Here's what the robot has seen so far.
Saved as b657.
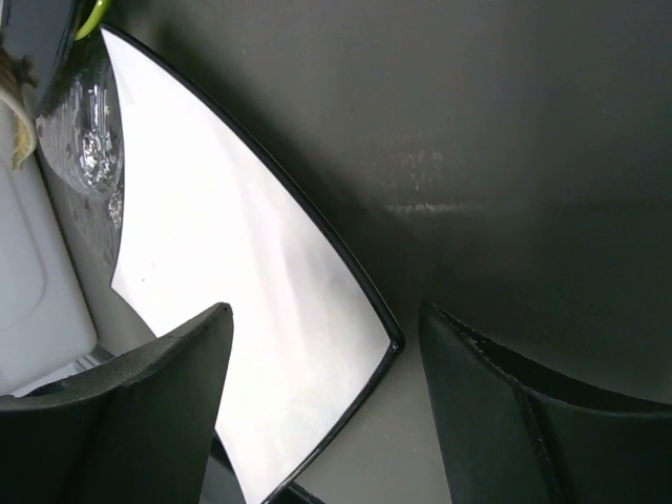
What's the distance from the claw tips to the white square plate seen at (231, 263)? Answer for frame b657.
0.083 metres
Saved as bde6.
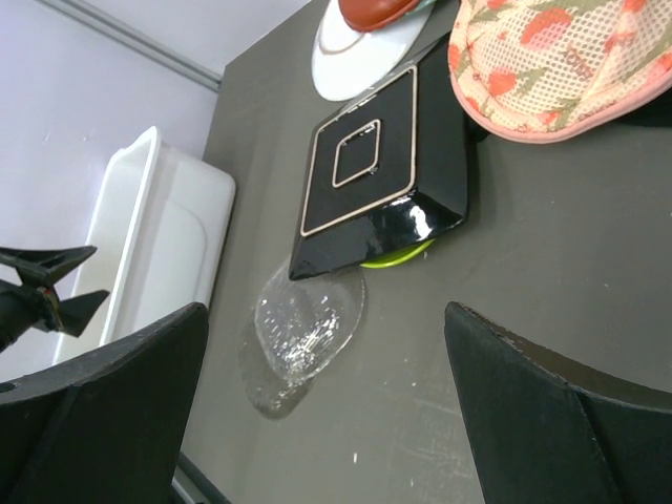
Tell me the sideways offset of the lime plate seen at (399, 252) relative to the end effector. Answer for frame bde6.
0.057 metres to the right
